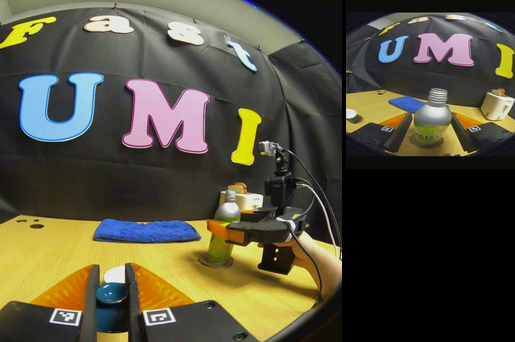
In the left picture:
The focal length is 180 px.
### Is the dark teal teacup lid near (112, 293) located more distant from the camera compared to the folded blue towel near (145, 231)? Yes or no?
no

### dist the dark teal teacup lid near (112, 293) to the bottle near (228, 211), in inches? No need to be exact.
13 in

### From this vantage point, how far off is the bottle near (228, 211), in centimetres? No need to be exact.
38 cm

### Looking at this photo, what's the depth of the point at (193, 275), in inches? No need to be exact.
13 in

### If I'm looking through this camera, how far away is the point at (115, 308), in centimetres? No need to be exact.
7 cm

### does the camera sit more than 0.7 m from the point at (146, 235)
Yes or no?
no

